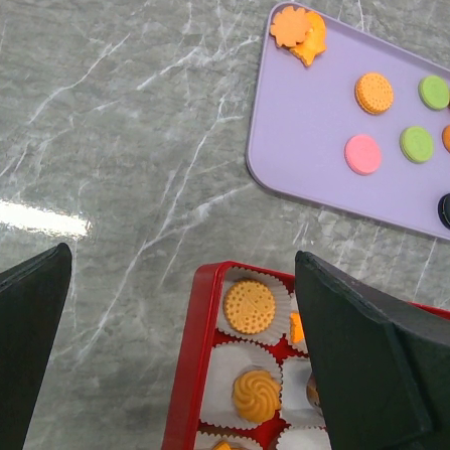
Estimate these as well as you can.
<question>Planning a pinch grasp: is the pink disc seen at x=362, y=153 narrower than the 9 centimetres finger gap? True or false?</question>
<answer>True</answer>
<question>between the red box seen at x=201, y=336 and the lilac tray seen at x=306, y=115 which is further from camera
Reply in plain English.</question>
<answer>Of the red box seen at x=201, y=336 and the lilac tray seen at x=306, y=115, the one farther from the camera is the lilac tray.</answer>
